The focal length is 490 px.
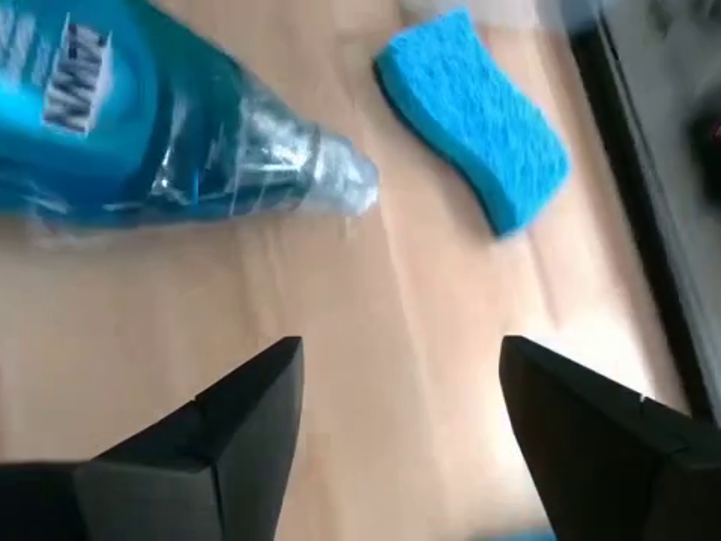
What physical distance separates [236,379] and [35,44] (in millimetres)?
95

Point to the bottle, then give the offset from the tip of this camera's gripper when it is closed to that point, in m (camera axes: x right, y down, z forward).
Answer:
(71,122), offset (-0.080, -0.054, 0.007)

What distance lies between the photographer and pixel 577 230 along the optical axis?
0.276 meters

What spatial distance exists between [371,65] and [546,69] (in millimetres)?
137

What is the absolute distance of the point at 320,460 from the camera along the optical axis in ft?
0.544

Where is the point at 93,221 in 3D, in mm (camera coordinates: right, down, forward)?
(-70, -13, 128)

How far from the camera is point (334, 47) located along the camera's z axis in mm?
216

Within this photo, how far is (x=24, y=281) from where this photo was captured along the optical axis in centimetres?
13.5

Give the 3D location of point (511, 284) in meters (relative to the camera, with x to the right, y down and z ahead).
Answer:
(0.073, 0.007, 0.236)

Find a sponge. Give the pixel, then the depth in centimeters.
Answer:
(476,98), 23.1 centimeters

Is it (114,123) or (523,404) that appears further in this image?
(114,123)

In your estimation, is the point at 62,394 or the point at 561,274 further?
the point at 561,274

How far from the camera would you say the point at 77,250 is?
0.144 metres

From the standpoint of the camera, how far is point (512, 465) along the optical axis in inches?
8.21

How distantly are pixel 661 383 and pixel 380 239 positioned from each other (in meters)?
0.201

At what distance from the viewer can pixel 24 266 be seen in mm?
136

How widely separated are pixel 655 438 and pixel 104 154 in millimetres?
127

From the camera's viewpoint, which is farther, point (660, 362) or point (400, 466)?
point (660, 362)

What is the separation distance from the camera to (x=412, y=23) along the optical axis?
247 millimetres
